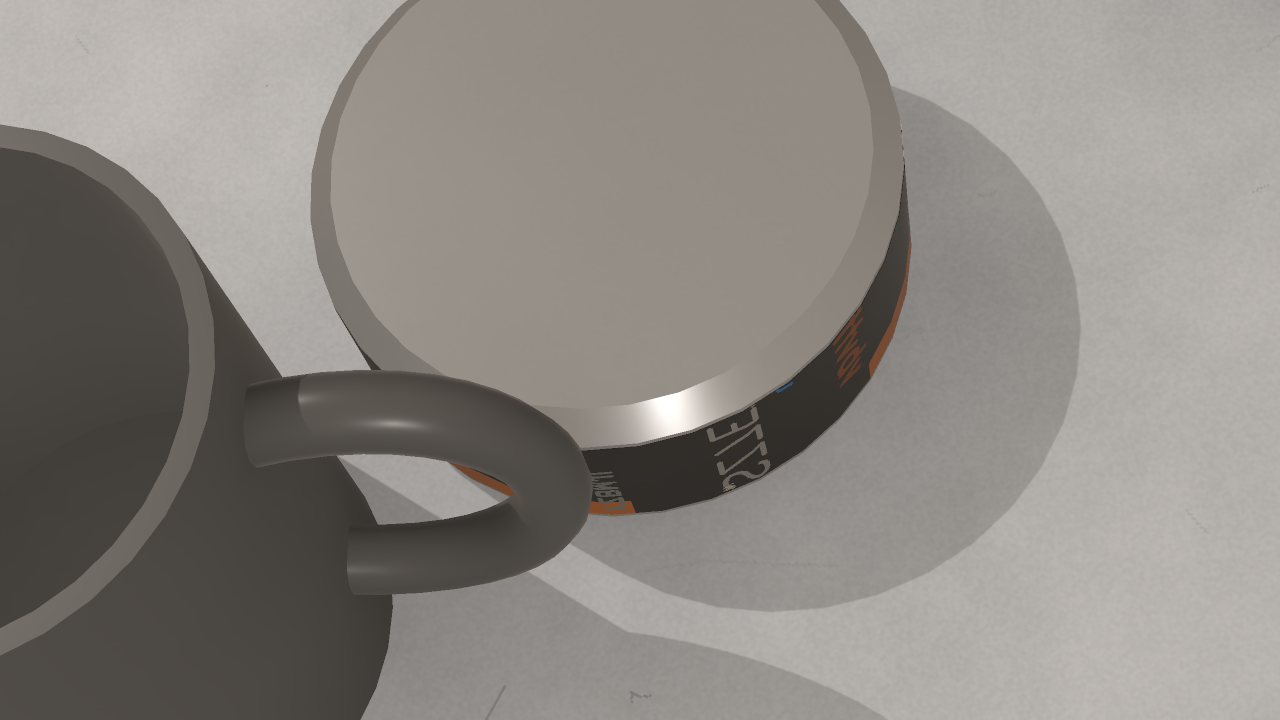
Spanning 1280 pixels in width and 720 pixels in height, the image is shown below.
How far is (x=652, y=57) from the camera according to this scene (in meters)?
0.345

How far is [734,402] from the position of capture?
326 millimetres

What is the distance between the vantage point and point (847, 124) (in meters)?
0.337

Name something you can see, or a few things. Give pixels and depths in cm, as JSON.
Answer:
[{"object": "mug", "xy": [227, 515], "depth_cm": 28.4}]

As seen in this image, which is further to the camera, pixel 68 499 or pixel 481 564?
pixel 68 499

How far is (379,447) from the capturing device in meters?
0.285

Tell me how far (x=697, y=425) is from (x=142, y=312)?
0.255 ft

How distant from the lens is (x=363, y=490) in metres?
0.363

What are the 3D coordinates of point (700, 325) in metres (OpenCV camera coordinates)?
(0.008, -0.005, 0.327)

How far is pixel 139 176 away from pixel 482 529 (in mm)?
103

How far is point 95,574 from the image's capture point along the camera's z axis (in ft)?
0.877

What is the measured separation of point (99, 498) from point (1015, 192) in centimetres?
14.5

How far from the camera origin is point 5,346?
13.36 inches

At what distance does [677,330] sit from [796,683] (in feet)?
0.178

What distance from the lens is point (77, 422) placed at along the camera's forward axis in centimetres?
36.5

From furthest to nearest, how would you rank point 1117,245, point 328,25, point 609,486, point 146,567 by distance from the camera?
point 328,25 → point 1117,245 → point 609,486 → point 146,567

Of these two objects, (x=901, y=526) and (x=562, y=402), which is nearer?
(x=562, y=402)

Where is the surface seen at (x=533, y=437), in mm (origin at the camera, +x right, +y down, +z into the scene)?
(-13, 9, 292)
